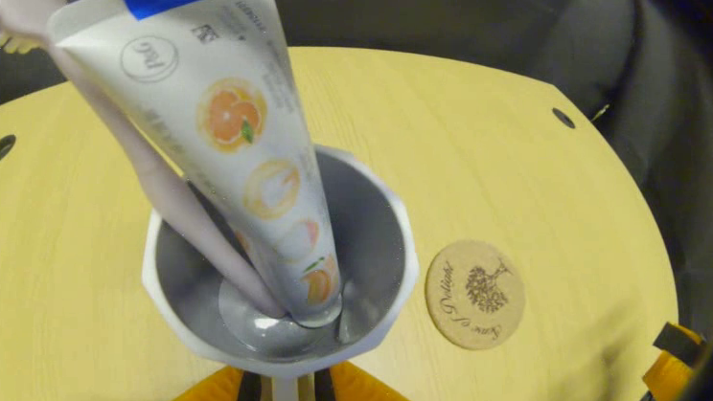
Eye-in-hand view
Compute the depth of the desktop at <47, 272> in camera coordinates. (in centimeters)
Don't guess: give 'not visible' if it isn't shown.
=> 13.5
